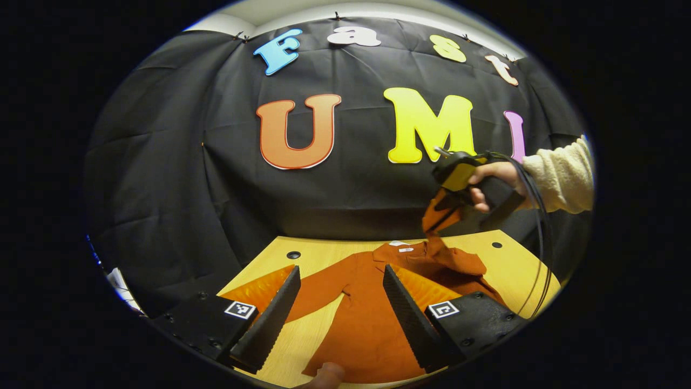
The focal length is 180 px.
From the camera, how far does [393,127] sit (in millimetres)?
481

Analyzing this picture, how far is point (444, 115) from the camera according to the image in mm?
435

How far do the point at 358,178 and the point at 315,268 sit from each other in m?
0.352

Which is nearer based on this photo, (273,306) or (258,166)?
(273,306)

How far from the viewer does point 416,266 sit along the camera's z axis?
466 millimetres

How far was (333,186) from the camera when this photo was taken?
558mm

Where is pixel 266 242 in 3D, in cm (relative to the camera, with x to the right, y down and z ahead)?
(-34.4, 22.8, 69.5)

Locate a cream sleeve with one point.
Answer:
(559, 175)

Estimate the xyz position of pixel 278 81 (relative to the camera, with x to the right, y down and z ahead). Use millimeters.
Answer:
(-255, -518, 493)

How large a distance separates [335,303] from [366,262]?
20.2cm

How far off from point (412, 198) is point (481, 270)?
370 millimetres

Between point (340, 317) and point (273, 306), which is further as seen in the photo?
point (340, 317)

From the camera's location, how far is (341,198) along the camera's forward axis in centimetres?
56.7

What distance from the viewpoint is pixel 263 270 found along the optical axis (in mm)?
472

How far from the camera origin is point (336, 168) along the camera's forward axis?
0.540 meters

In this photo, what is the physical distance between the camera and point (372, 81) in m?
0.452

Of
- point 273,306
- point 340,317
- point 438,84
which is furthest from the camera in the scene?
point 438,84

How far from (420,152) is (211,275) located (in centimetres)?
102.1
